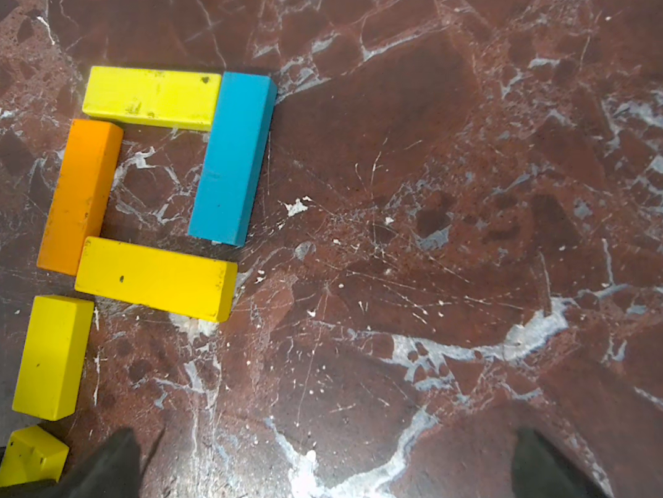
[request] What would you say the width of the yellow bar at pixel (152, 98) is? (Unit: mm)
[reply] Close to 32 millimeters.
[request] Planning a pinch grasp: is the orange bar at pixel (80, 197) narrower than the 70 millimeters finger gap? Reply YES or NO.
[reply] YES.
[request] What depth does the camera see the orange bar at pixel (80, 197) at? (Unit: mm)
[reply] I'd say 250 millimeters.
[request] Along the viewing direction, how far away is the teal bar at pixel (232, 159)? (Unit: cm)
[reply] I'd say 23.2 centimeters.
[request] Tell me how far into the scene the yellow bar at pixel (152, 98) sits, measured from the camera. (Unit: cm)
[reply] That's 25.0 centimeters.
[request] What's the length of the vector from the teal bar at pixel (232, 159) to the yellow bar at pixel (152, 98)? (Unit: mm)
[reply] Straight line: 65 millimeters.
